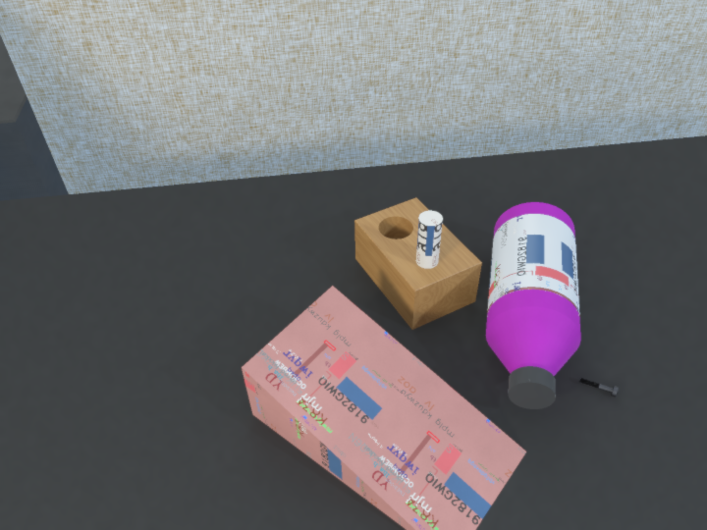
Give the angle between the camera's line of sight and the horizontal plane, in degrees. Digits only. 44
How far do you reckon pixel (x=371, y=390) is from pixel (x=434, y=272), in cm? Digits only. 11
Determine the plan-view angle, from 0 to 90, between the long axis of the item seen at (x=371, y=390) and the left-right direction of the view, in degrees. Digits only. 38
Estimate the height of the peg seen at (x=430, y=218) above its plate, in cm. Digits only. 4
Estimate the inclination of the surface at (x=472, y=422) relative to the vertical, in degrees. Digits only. 71
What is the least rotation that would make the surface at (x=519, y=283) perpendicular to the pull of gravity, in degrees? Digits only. 26
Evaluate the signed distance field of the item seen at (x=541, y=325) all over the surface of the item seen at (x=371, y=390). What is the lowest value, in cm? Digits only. 2
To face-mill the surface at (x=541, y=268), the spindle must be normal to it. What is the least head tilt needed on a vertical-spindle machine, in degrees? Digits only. 1
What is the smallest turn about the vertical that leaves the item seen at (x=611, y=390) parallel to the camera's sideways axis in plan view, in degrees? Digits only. 25
